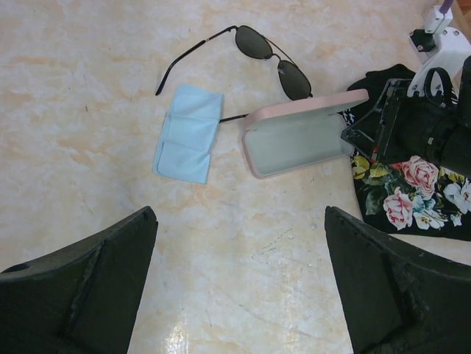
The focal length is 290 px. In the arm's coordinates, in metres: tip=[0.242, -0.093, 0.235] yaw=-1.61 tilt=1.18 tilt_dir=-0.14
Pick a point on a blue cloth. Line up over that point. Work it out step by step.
Blue cloth: pixel (188, 133)
Going straight down, the gripper lands at: (201, 243)
Offset right in the picture ≈ -0.024 m
Offset up in the picture ≈ 0.138 m
Picture right, in the arm's axes = (cos(yaw), sin(yaw)) = (cos(-1.61), sin(-1.61)) = (-0.039, -0.999)
Picture up, in the arm's axes = (-sin(yaw), cos(yaw)) = (0.999, -0.039)
Move = offset right * picture right + offset up * picture up = -0.024 * (-0.039, -0.999) + 0.138 * (0.999, -0.039) = (0.139, 0.019) m
New position = tip + move = (0.242, -0.093) + (0.139, 0.019) = (0.381, -0.074) m
Length of the move = sqrt(0.139^2 + 0.019^2) = 0.140 m
Lined up before moving (within 0.02 m)? 0.140 >= 0.02, so no
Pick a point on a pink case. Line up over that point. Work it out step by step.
Pink case: pixel (299, 136)
Going straight down, the gripper lands at: (201, 243)
Offset right in the picture ≈ 0.136 m
Offset up in the picture ≈ 0.155 m
Picture right, in the arm's axes = (cos(yaw), sin(yaw)) = (cos(-1.61), sin(-1.61)) = (-0.039, -0.999)
Picture up, in the arm's axes = (-sin(yaw), cos(yaw)) = (0.999, -0.039)
Move = offset right * picture right + offset up * picture up = 0.136 * (-0.039, -0.999) + 0.155 * (0.999, -0.039) = (0.150, -0.142) m
New position = tip + move = (0.242, -0.093) + (0.150, -0.142) = (0.392, -0.235) m
Length of the move = sqrt(0.150^2 + (-0.142)^2) = 0.207 m
Lined up before moving (within 0.02 m)? 0.207 >= 0.02, so no
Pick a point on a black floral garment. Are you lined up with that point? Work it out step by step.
Black floral garment: pixel (412, 199)
Going straight down, the gripper lands at: (201, 243)
Offset right in the picture ≈ 0.305 m
Offset up in the picture ≈ 0.066 m
Picture right, in the arm's axes = (cos(yaw), sin(yaw)) = (cos(-1.61), sin(-1.61)) = (-0.039, -0.999)
Picture up, in the arm's axes = (-sin(yaw), cos(yaw)) = (0.999, -0.039)
Move = offset right * picture right + offset up * picture up = 0.305 * (-0.039, -0.999) + 0.066 * (0.999, -0.039) = (0.054, -0.307) m
New position = tip + move = (0.242, -0.093) + (0.054, -0.307) = (0.296, -0.400) m
Length of the move = sqrt(0.054^2 + (-0.307)^2) = 0.312 m
Lined up (within 0.02 m)? 0.312 >= 0.02, so no
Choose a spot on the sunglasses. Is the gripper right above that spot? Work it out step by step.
Sunglasses: pixel (255, 43)
Going straight down, the gripper lands at: (201, 243)
Offset right in the picture ≈ 0.059 m
Offset up in the picture ≈ 0.268 m
Picture right, in the arm's axes = (cos(yaw), sin(yaw)) = (cos(-1.61), sin(-1.61)) = (-0.039, -0.999)
Picture up, in the arm's axes = (-sin(yaw), cos(yaw)) = (0.999, -0.039)
Move = offset right * picture right + offset up * picture up = 0.059 * (-0.039, -0.999) + 0.268 * (0.999, -0.039) = (0.265, -0.069) m
New position = tip + move = (0.242, -0.093) + (0.265, -0.069) = (0.507, -0.162) m
Length of the move = sqrt(0.265^2 + (-0.069)^2) = 0.274 m
Lined up (within 0.02 m)? 0.274 >= 0.02, so no
